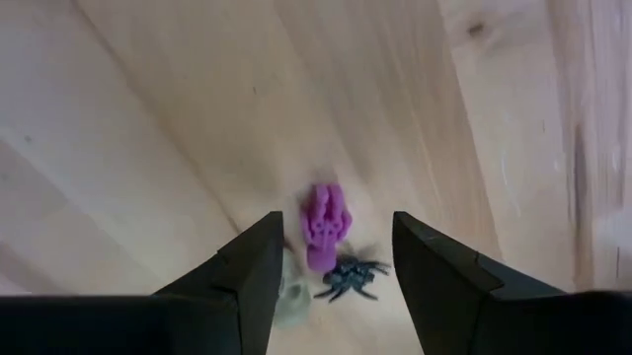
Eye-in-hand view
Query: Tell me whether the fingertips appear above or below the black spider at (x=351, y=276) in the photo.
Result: above
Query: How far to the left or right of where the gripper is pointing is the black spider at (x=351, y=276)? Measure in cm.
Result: 0.5 centimetres to the right
